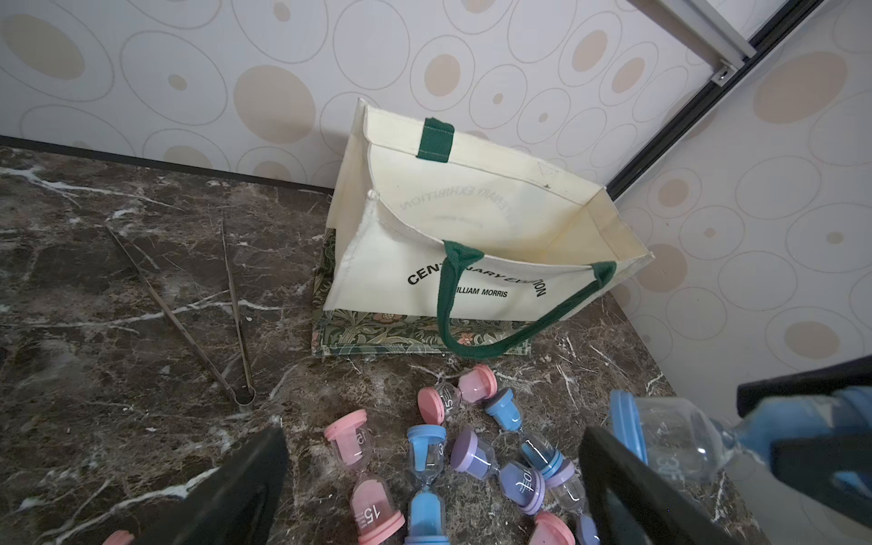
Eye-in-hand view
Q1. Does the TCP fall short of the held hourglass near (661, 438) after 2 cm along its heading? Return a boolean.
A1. true

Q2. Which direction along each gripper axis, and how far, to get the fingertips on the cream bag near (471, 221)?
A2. right by 5.6 cm, down by 4.9 cm and forward by 35.4 cm

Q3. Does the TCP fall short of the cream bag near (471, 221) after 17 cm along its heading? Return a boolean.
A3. true

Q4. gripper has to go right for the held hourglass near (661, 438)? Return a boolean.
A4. true

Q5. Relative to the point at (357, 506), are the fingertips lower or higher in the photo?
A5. higher

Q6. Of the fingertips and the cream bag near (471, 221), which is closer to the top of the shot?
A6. the cream bag near (471, 221)

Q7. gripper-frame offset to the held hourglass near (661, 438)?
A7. right by 11.1 cm, down by 4.6 cm and forward by 3.5 cm

